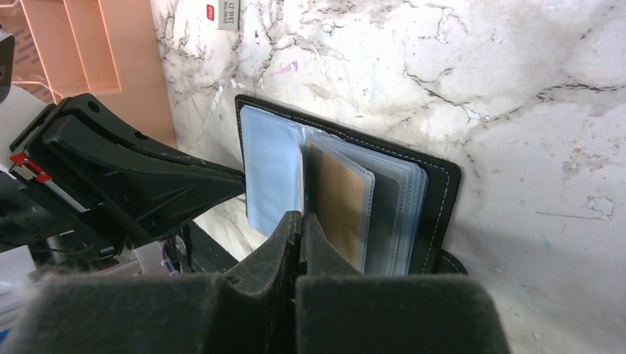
What is the depth value of point x=607, y=139?

9.3 cm

Which sits closer to the camera, point x=483, y=283 or point x=281, y=66, in this frame?

point x=483, y=283

distance from camera to the tan panel @ x=339, y=203?

17.6 cm

Find the distance between point x=232, y=81 and the camera.

23.2 cm

Assess if point x=427, y=35 is at a larger distance from the camera than point x=40, y=212.

no

What is the distance between the camera and point x=283, y=266?

8.6 cm

